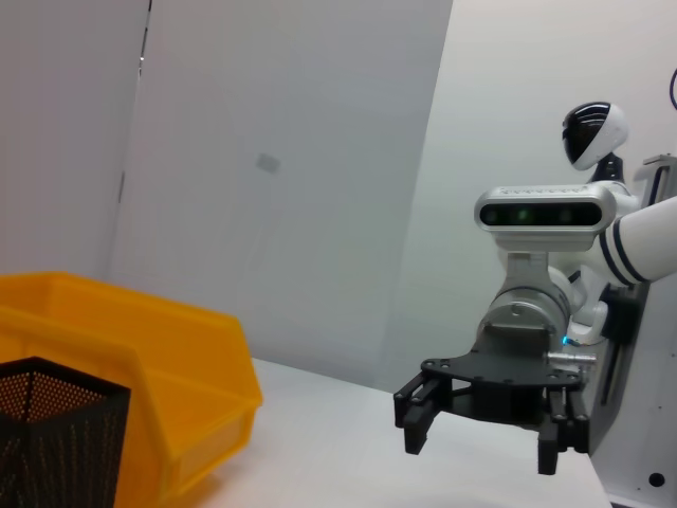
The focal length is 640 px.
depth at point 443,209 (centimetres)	259.3
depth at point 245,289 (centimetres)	88.4
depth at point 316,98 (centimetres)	85.3
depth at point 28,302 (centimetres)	53.9
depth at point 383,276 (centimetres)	86.5
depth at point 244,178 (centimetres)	87.3
